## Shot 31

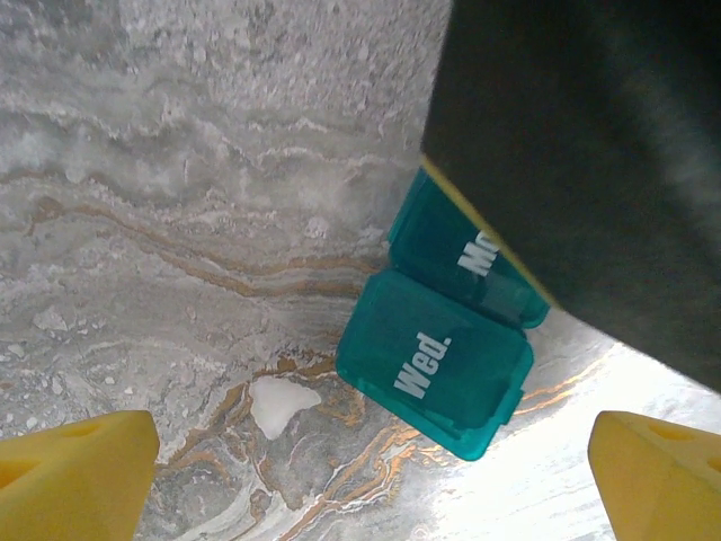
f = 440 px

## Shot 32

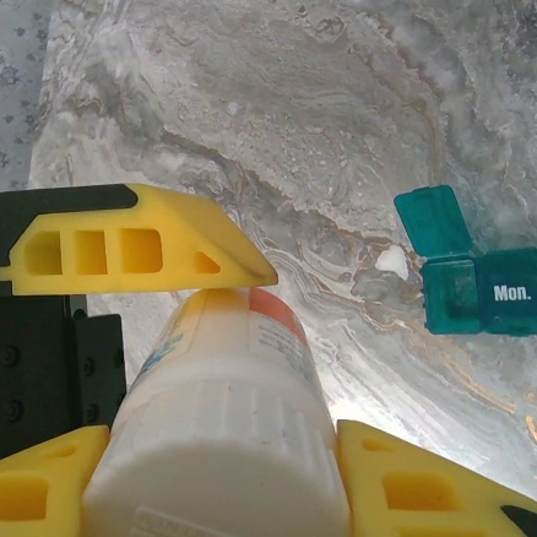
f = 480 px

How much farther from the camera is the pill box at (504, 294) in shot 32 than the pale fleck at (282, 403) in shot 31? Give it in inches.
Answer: 3.6
